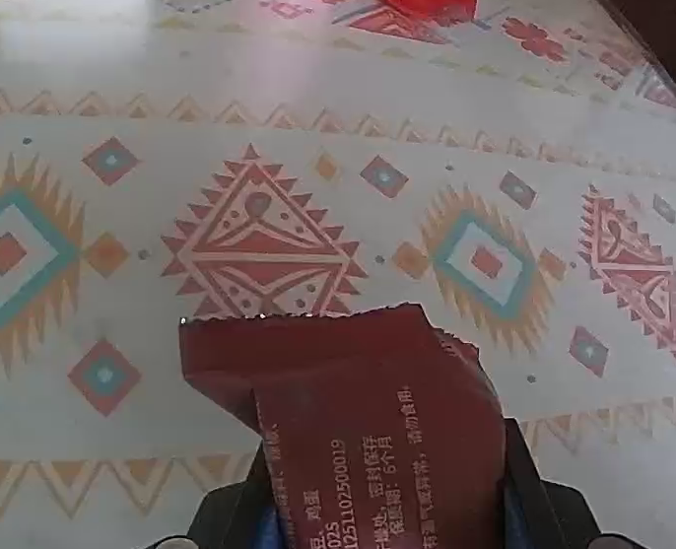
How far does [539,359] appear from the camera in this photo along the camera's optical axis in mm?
227

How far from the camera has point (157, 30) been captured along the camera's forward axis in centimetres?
27.8

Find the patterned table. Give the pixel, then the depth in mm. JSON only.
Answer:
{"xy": [2, 117], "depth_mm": 217}

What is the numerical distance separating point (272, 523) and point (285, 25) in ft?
0.934

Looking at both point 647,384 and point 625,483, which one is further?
point 647,384

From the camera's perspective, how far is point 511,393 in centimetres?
21.3

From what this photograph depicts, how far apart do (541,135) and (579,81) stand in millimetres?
103

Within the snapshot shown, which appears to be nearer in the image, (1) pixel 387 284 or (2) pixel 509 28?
(1) pixel 387 284

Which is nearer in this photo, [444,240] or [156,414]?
[156,414]

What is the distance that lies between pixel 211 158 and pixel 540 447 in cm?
16.8

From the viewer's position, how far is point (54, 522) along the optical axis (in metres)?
0.142

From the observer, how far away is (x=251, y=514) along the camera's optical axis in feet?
0.296

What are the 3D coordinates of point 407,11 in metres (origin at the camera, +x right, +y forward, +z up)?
(0.042, 0.362, 0.170)

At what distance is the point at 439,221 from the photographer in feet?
0.838

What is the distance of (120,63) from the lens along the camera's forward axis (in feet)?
0.838

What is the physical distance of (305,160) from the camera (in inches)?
9.96

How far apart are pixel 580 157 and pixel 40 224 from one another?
283 millimetres

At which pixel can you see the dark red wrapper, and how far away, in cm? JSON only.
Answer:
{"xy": [368, 472], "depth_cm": 9.4}

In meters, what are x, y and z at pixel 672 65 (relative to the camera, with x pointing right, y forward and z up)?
(0.893, 1.388, 0.574)
